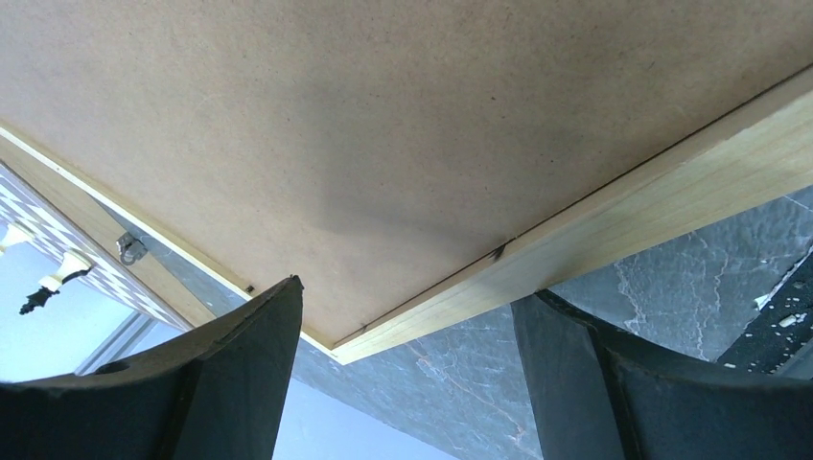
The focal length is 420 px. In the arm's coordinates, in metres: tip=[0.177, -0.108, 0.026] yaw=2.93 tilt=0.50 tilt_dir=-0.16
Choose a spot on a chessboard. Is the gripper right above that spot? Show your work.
Chessboard: at (15, 189)
Going straight down, the gripper lands at: (419, 263)
Gap right in the image: about -0.324 m
Gap up in the image: about -0.094 m (as if seen from straight overhead; perspective puts the point's pixel above the landing spot)
Image right, in the arm's axes = (cos(yaw), sin(yaw)) = (cos(2.93), sin(2.93)) = (-0.978, 0.210)
Image up, in the arm's axes = (-sin(yaw), cos(yaw)) = (-0.210, -0.978)
Move = gap right * image right + gap up * image up = -0.324 * (-0.978, 0.210) + (-0.094) * (-0.210, -0.978) = (0.337, 0.024) m
Goal = tip + move = (0.177, -0.108) + (0.337, 0.024) = (0.514, -0.084) m
Length of the move = sqrt(0.337^2 + 0.024^2) = 0.338 m
Lined up (within 0.02 m)? 0.338 >= 0.02, so no
